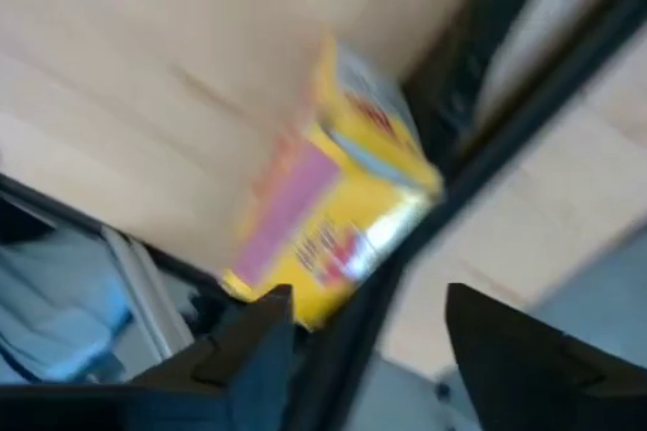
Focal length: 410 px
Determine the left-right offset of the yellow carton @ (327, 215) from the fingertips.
1.1cm left, approximately.
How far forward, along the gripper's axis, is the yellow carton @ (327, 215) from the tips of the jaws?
About 2.1cm, forward only.
